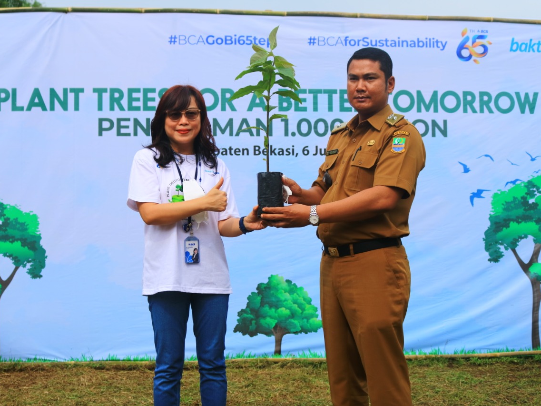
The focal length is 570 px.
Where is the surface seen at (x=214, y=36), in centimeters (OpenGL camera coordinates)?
(-39, 115, -394)

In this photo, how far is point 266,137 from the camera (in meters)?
2.19

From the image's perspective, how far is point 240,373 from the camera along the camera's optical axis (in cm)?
371

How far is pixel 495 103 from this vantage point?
408 cm

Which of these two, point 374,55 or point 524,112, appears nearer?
point 374,55

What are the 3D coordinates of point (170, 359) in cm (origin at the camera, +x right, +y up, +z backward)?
(-37, -58, -211)

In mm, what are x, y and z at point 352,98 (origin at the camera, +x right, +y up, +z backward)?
(313, 396, -2174)

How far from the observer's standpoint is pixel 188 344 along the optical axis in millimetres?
3874

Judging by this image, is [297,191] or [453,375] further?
[453,375]

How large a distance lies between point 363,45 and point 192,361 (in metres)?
2.49

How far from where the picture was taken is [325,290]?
2.25 m

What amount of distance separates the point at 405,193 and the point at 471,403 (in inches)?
66.3

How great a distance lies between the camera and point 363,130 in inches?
89.1

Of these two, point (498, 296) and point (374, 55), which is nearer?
point (374, 55)

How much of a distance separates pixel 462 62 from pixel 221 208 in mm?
2690

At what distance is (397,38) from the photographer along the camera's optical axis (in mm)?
4027

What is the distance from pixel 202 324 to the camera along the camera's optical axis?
85.2 inches

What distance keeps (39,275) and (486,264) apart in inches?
121

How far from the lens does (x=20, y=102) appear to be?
151 inches

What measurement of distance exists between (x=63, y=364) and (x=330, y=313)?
2.35 m

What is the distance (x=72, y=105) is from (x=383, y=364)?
283 cm
